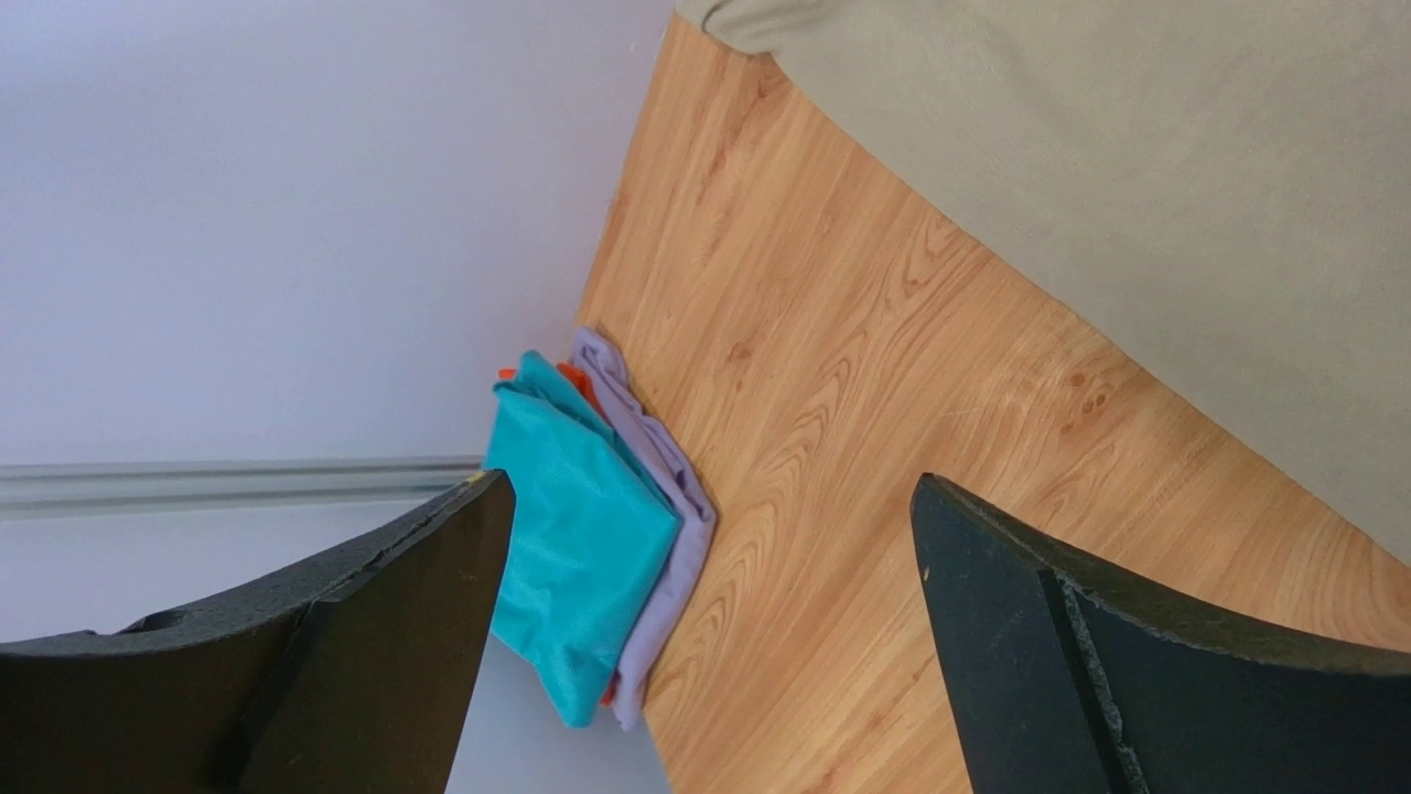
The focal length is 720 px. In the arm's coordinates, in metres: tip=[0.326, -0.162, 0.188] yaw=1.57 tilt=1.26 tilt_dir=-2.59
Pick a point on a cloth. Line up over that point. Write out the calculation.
Cloth: pixel (595, 516)
Where the gripper would land: (1155, 484)
Gap right in the image ≈ -0.352 m
Gap up in the image ≈ -0.035 m
Image right, in the arm's axes = (cos(yaw), sin(yaw)) = (cos(1.57), sin(1.57)) = (0.001, 1.000)
Image up, in the arm's axes = (-sin(yaw), cos(yaw)) = (-1.000, 0.001)
Move = gap right × image right + gap up × image up = -0.352 × (0.001, 1.000) + (-0.035) × (-1.000, 0.001) = (0.035, -0.352) m
Goal = tip + move = (0.326, -0.162) + (0.035, -0.352) = (0.361, -0.514) m
Length of the move = √(0.035² + (-0.352)²) = 0.354 m
Lined up before moving (within 0.02 m)? 0.354 ≥ 0.02, so no
